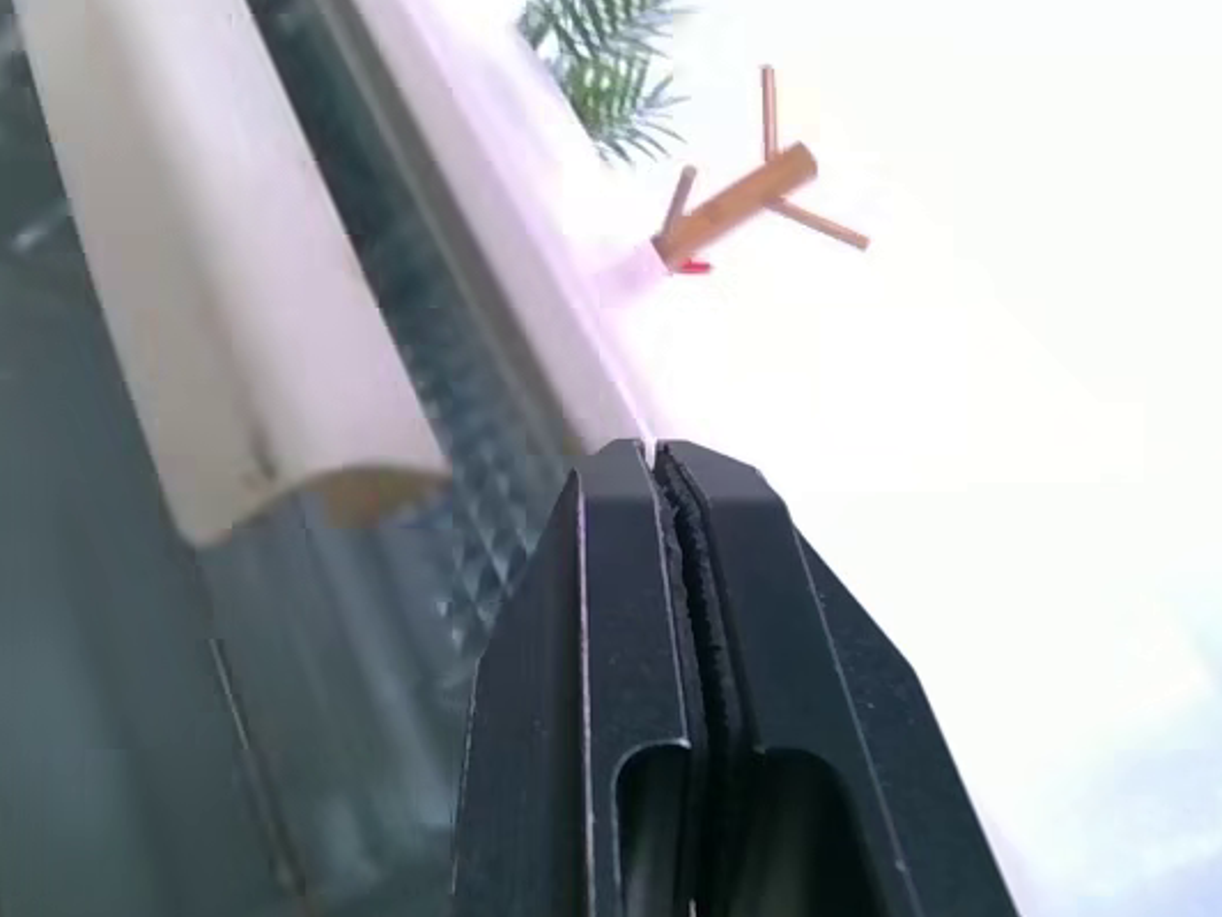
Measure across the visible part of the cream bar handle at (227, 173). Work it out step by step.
Real size ≈ 3.4 cm
Edge pixels: (81, 233), (307, 142)
Size in the image = sqrt((307 - 81)^2 + (233 - 142)^2) = 244 px
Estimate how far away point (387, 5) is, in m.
0.147
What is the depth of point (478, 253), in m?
0.129
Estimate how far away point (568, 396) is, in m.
0.121
